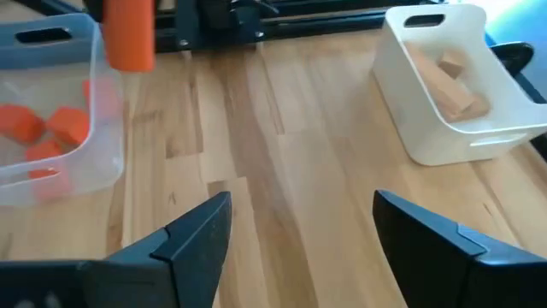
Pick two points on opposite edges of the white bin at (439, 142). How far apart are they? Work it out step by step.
Physical size ≈ 14.5 cm
Edges: (388, 105), (497, 60)
Size in pixels = √((497 − 388)² + (105 − 60)²) = 118 px
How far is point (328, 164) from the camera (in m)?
0.328
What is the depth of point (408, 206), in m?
0.089
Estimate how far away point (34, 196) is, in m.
0.274
